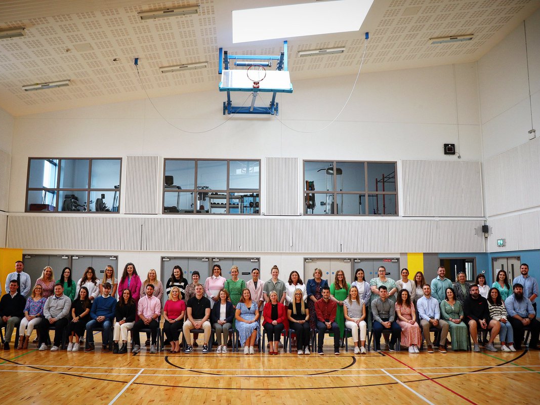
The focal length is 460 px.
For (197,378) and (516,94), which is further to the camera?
(516,94)

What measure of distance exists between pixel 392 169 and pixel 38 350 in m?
10.8

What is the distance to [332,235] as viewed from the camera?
13916 millimetres

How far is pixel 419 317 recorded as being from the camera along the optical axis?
878cm

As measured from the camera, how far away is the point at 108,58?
11733 mm

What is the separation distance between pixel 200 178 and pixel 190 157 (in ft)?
2.31

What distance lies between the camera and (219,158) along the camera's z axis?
46.1 ft

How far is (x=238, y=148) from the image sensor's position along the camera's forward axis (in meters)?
14.1

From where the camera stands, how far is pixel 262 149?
46.5ft

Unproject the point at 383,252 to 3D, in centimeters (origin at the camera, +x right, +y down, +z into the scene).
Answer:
(344, 152, 1403)

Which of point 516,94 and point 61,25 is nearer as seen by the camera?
point 61,25

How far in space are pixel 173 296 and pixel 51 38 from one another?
21.6 feet

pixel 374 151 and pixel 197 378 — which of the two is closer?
pixel 197 378

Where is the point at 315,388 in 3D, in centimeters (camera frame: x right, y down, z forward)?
(58, 239, 593)

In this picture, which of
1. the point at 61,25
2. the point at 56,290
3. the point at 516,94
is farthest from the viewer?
the point at 516,94

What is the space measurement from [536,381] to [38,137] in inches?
547

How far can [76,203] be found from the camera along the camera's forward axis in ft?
45.4

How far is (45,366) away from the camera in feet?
22.4

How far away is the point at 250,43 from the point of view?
12.0 metres

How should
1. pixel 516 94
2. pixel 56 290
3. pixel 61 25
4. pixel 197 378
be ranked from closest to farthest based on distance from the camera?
pixel 197 378 → pixel 56 290 → pixel 61 25 → pixel 516 94

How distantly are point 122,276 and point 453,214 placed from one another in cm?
1010

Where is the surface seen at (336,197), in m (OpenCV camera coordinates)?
(2.03, -0.15, 14.22)

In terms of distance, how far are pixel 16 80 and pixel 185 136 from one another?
15.6 ft
